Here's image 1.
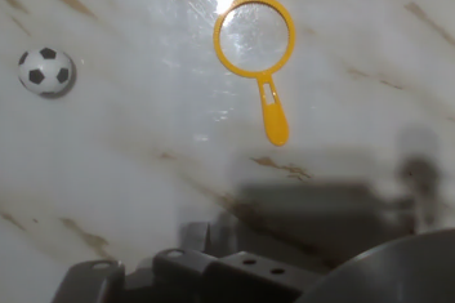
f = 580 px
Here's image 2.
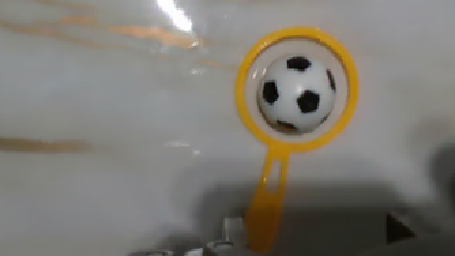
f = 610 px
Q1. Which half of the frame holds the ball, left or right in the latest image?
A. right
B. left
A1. A

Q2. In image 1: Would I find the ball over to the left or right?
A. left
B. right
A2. A

